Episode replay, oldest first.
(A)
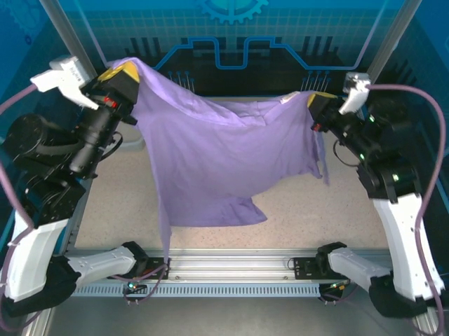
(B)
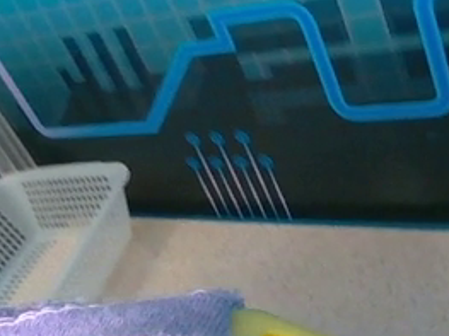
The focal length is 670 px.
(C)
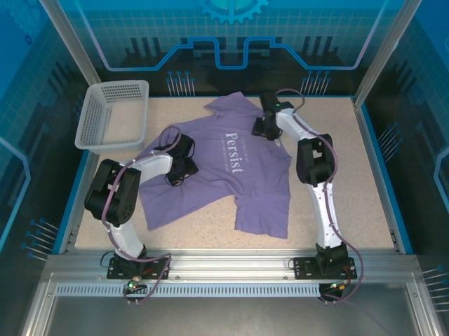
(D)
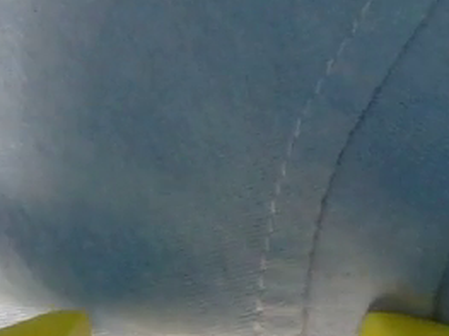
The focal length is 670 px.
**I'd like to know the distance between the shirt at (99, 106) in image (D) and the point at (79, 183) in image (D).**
Approximately 1.1 cm.

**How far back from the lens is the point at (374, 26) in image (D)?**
It's 7.9 cm away.

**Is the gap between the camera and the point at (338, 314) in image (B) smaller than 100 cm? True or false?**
True.

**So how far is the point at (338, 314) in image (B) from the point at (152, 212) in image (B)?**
They're about 36.7 cm apart.

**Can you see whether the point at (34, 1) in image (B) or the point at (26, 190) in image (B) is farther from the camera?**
The more distant is the point at (26, 190) in image (B).

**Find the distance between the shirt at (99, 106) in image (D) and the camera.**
9.0 cm from the camera.

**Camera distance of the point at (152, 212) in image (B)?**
99.0 cm or so.

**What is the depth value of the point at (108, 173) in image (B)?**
Depth: 91.6 cm.

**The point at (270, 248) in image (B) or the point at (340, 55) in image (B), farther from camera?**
The point at (270, 248) in image (B) is farther.

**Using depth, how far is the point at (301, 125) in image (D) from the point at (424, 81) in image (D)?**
1.6 cm or so.

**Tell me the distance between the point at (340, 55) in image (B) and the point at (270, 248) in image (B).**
Just about 26.9 cm.

